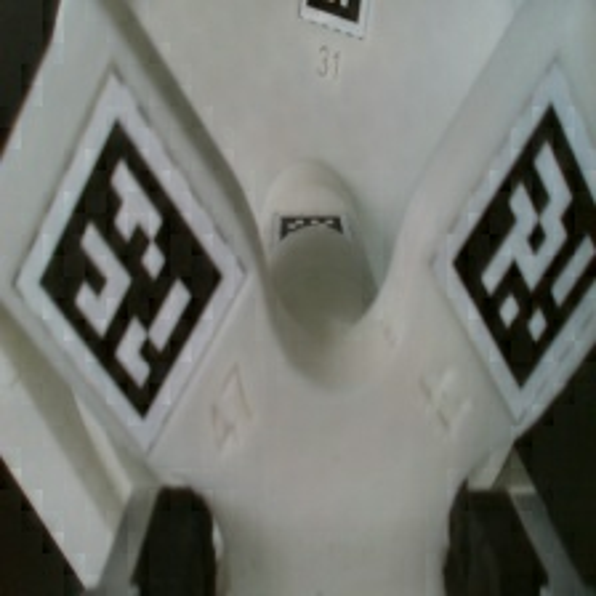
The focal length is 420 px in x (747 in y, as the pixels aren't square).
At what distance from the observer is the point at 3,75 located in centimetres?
16.0

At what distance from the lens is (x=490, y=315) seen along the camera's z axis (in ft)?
0.223

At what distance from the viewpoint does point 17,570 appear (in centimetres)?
20.7

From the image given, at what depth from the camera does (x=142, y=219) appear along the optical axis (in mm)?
62

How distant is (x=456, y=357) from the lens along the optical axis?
6.9cm

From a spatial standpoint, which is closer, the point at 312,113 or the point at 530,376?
the point at 530,376

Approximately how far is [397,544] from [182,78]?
0.126m

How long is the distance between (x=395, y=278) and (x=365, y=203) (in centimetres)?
10.3

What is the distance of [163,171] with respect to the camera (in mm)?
61

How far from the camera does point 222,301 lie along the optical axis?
6.5 centimetres

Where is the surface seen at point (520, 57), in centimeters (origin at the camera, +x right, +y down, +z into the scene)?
(3.2, -1.9, 6.1)

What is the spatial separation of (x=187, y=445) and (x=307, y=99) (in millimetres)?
111

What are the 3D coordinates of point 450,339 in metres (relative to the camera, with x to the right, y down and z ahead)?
(0.024, 0.004, 0.069)

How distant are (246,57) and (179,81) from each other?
0.026 m

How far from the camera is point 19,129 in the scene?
5.9 cm

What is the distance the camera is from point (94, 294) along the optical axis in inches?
2.52

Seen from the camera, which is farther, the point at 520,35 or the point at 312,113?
the point at 312,113

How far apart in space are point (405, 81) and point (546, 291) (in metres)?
0.106

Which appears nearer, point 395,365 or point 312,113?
point 395,365

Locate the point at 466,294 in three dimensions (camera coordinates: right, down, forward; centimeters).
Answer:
(2.6, 0.0, 6.7)
